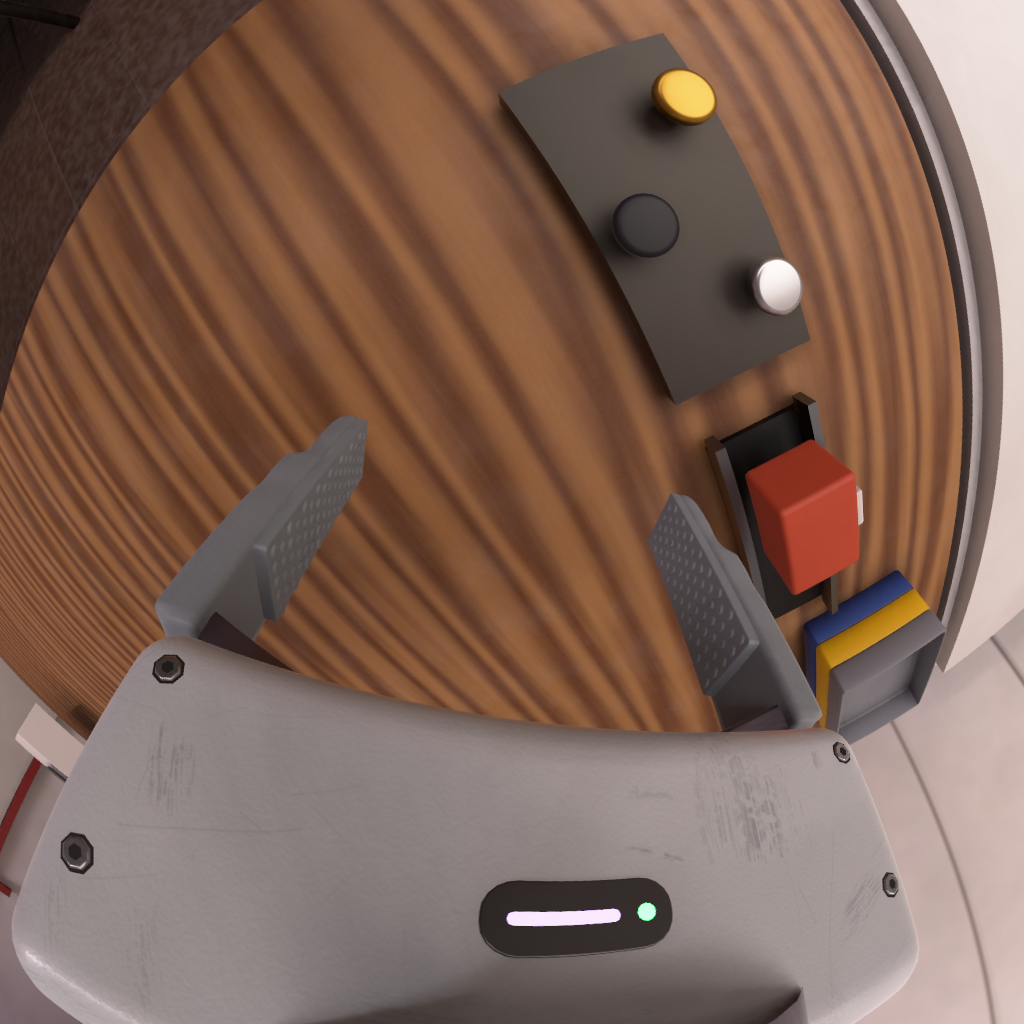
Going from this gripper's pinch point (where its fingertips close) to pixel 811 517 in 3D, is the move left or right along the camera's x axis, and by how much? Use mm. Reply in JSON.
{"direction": "right", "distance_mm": 179}

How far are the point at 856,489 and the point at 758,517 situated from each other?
0.246 ft

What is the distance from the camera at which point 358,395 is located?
0.280 meters

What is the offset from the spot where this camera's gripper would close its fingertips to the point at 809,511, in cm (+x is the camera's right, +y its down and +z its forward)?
(17.6, 0.9, 7.4)

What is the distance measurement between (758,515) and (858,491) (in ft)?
0.246

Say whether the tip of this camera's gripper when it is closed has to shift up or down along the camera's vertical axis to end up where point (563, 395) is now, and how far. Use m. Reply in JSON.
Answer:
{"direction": "up", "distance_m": 0.067}

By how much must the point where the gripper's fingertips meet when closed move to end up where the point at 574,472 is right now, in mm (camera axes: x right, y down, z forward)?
(43, -19, 164)

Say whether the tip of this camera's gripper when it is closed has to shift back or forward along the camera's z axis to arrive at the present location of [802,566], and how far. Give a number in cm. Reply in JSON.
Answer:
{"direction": "forward", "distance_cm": 9.6}

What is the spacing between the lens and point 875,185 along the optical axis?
0.175 metres

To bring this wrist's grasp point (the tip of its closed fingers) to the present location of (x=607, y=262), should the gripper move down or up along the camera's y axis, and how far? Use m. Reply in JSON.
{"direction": "up", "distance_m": 0.132}

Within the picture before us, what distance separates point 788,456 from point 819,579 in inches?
3.47

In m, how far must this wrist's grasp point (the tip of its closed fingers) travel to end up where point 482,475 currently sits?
0.169

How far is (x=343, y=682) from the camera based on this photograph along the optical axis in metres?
0.454

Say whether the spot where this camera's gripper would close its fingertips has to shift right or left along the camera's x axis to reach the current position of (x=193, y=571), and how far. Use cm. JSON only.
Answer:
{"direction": "left", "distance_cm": 5.9}

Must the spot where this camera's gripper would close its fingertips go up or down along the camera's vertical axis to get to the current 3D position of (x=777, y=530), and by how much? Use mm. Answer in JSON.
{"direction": "down", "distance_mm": 21}

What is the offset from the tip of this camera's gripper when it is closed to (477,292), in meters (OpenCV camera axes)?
(-0.023, -0.125, 0.099)

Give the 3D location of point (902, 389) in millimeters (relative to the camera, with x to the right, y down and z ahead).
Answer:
(332, -104, 257)

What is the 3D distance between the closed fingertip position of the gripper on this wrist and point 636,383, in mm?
169

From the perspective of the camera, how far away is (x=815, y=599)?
37.9 centimetres

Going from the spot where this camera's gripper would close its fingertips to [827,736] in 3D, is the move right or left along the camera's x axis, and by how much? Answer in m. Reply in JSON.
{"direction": "right", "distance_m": 0.049}
